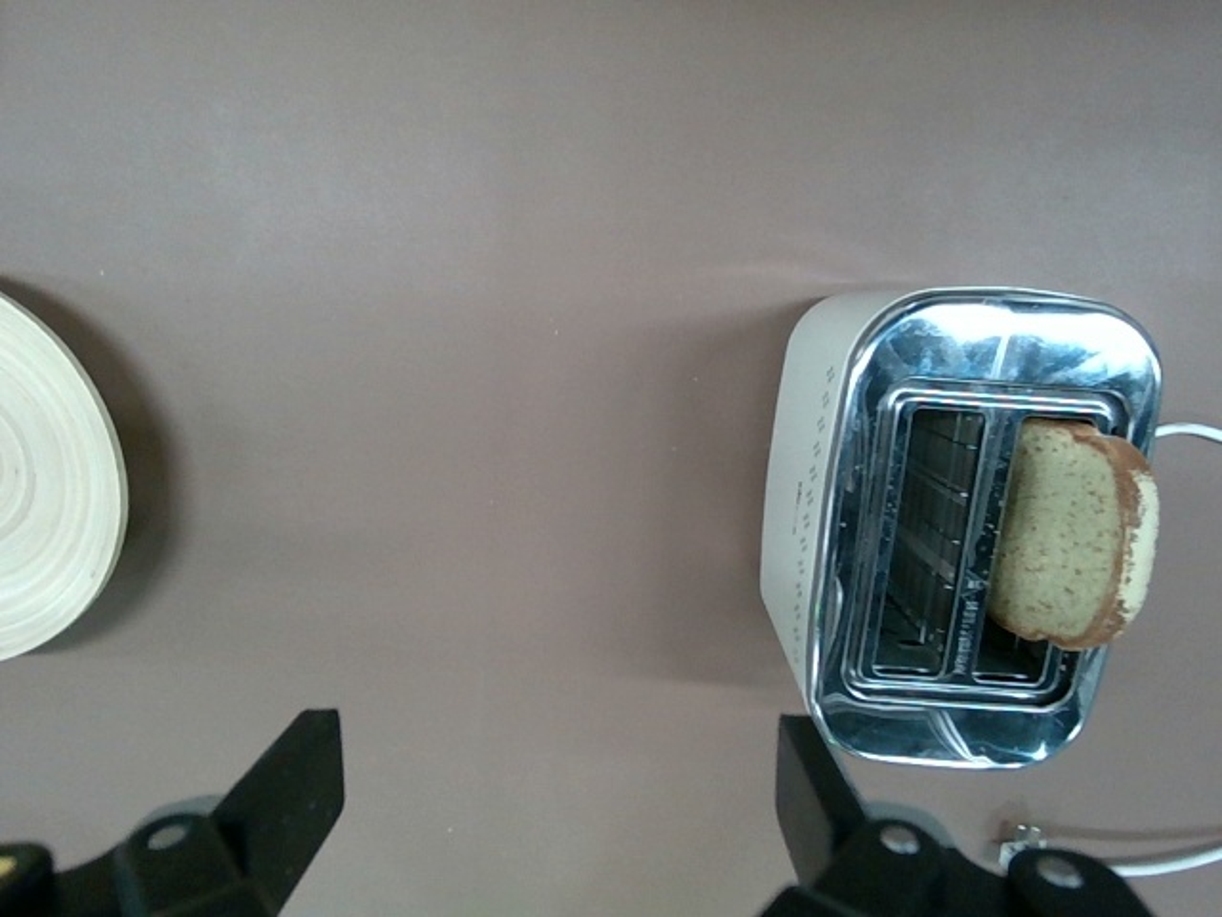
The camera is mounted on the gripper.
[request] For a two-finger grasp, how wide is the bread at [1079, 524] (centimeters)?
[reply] 7.0
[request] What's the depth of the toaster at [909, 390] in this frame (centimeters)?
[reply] 34.9
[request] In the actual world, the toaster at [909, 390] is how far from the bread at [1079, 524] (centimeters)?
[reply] 9.7
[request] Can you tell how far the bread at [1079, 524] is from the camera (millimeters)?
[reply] 335
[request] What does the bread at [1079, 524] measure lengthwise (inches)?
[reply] 4.0
